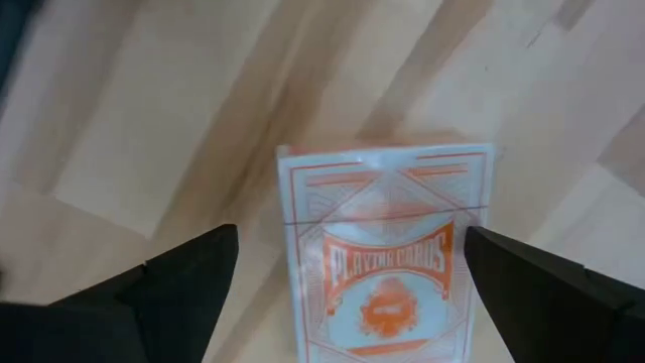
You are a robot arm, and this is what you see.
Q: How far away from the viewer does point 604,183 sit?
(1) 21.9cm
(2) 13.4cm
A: (2) 13.4cm
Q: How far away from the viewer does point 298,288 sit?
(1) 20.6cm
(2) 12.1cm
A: (2) 12.1cm
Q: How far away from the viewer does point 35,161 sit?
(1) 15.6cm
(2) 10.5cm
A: (2) 10.5cm
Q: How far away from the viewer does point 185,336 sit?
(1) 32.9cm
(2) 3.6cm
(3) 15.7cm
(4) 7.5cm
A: (4) 7.5cm
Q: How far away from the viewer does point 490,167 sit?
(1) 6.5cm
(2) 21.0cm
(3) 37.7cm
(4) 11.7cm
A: (4) 11.7cm
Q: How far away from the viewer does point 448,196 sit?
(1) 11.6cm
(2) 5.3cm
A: (1) 11.6cm
